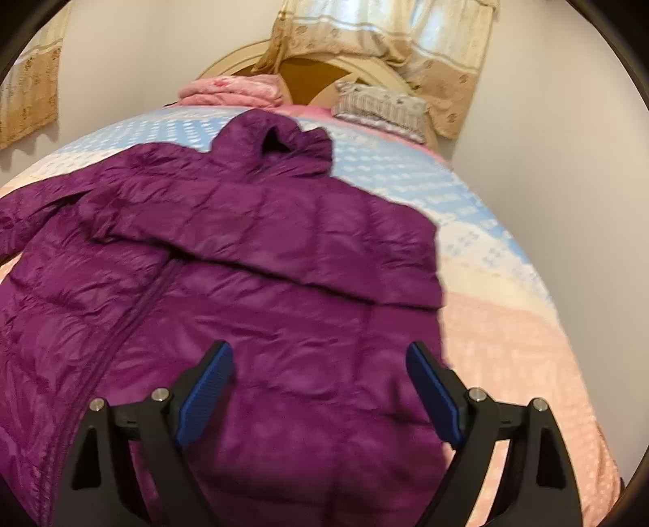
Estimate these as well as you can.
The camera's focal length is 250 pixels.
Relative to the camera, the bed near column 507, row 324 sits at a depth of 9.4 in.
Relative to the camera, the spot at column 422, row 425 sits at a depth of 4.7 in.
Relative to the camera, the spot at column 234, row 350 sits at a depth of 5.4 in.
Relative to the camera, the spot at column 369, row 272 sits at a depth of 8.4 in.
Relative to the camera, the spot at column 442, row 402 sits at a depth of 2.8 in.
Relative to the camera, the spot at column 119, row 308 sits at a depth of 5.0 in.
